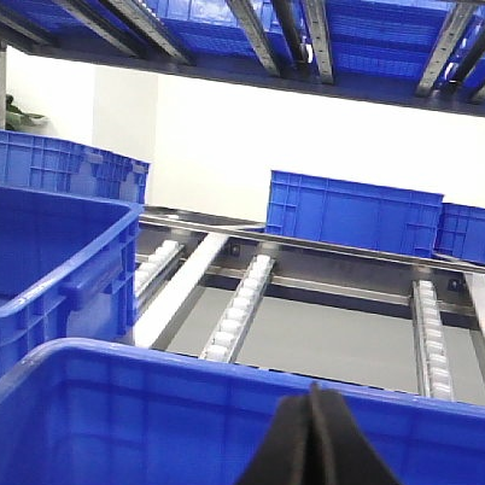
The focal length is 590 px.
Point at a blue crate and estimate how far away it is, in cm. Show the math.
Location: (377, 217)
Endpoints: (269, 202), (436, 226)
Size in pixels = √((436 − 269)² + (226 − 202)²) = 169 px
True size ≈ 42.4 cm
Distance from the camera = focal length × true size ÷ size in pixels = 590 × 42.4 ÷ 169 = 148.0 cm
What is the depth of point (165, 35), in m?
1.751
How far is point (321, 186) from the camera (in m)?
1.493
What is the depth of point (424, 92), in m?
2.017
